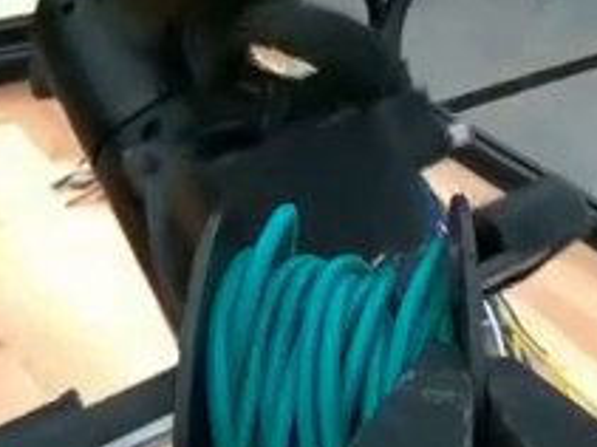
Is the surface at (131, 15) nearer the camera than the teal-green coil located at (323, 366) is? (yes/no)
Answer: no
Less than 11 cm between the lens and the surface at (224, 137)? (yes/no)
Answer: no
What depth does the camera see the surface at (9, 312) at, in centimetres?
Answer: 48.9 cm
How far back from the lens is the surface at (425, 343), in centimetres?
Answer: 10.7 cm
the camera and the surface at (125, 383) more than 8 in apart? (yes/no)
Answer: yes
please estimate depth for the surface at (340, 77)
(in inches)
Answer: 8.0 in
